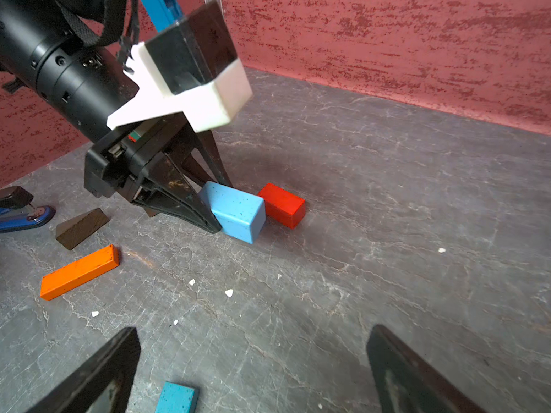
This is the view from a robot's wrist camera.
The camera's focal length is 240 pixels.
Quick one: depth of the flat blue bar located at (174, 404)?
20.0 centimeters, roughly.

Up or down relative to the camera picture to get the arm pointing at the flat blue bar located at (174, 404)?
Head down to aim at the flat blue bar located at (174, 404).

Figure out whether the tilted light blue block located at (236, 213) lies left or right of the hand.
Left, that's it.

what's the forward distance to the red block located at (281, 205) from the fingertips along the approach axis
The red block located at (281, 205): 21.1 centimeters.

distance left right from fingers to the flat blue bar located at (174, 404)?
6.3 centimeters left.

